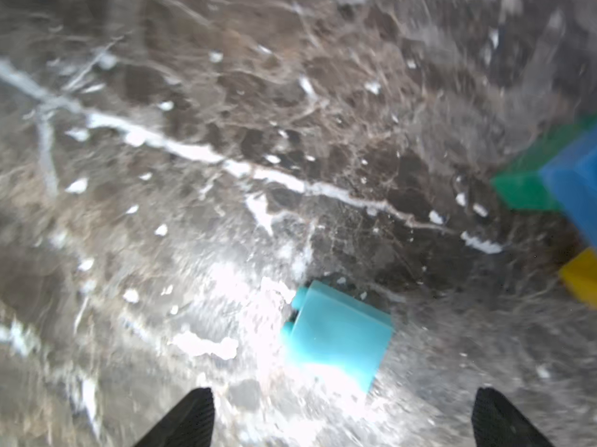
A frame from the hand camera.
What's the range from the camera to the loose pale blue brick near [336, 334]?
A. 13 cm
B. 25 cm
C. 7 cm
A.
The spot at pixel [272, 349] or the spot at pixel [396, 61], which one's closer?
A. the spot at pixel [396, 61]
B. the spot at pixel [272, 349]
A.
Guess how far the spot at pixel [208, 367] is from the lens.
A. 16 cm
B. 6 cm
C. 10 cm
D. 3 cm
A.
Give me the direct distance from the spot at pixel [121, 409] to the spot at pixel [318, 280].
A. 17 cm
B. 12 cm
B.
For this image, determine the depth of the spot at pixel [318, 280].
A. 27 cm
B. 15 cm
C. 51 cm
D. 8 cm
B.
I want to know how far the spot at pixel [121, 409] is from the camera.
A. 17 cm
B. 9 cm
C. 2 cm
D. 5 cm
A.
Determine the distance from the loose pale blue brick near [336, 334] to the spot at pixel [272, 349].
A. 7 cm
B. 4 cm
B.
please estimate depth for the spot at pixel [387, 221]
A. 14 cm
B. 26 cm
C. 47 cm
A.
